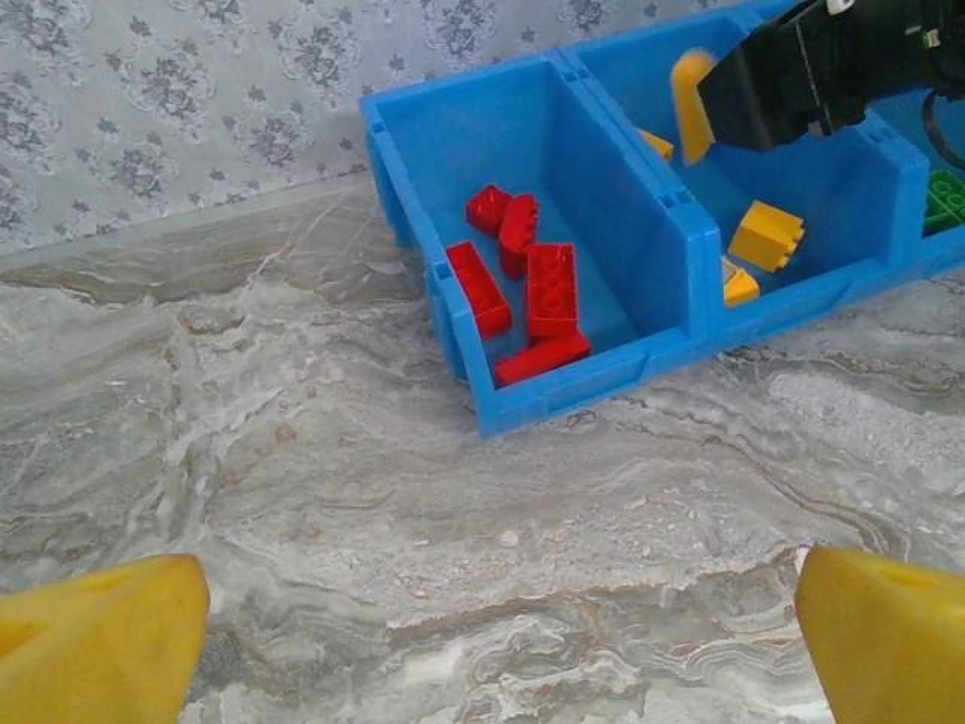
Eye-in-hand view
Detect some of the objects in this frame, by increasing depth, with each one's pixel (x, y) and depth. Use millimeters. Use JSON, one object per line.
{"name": "blue plastic bin", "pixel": [650, 234], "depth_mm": 371}
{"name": "red toy brick", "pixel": [552, 308], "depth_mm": 380}
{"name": "red toy brick", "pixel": [548, 355], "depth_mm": 384}
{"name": "red toy brick", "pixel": [492, 314], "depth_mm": 394}
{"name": "red toy brick", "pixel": [519, 225], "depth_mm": 449}
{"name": "red toy brick", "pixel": [486, 210], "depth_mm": 475}

